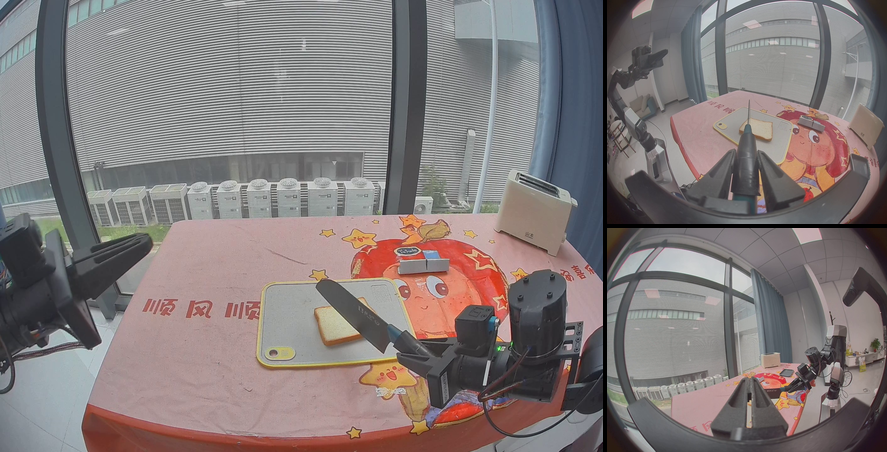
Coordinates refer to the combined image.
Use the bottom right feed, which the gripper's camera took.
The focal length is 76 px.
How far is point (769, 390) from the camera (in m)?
0.29
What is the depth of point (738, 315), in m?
1.29
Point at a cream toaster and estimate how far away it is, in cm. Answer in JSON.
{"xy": [770, 360], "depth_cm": 87.3}
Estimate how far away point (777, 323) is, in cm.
188.4
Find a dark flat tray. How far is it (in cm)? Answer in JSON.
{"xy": [786, 372], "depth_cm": 65.7}
